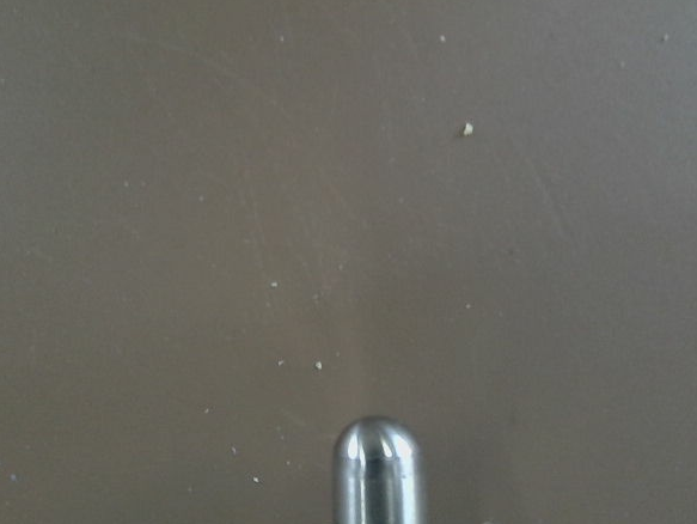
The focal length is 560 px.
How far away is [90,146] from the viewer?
0.596 ft

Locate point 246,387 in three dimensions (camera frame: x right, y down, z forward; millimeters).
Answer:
(-32, 40, 176)

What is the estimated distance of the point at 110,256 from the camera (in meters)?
0.179

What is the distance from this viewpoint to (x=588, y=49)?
0.190 m

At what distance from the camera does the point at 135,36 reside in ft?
0.609

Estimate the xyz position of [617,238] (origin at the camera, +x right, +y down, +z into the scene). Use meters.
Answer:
(0.089, -0.008, 0.185)

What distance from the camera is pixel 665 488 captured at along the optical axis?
0.178m

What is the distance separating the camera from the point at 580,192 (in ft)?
0.610

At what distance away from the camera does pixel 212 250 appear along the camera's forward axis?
18.0 cm

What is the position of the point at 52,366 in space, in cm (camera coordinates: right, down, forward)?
(-9.4, 3.3, 17.5)

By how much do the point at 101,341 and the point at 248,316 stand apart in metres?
0.047

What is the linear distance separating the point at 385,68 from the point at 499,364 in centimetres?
10.5

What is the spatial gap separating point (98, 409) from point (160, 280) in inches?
1.76

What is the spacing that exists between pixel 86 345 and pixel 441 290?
0.115 metres

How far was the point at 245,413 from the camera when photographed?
175 millimetres

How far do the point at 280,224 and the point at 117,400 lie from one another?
7.6 cm

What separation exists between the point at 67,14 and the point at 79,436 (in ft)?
0.455

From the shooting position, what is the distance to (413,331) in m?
0.180
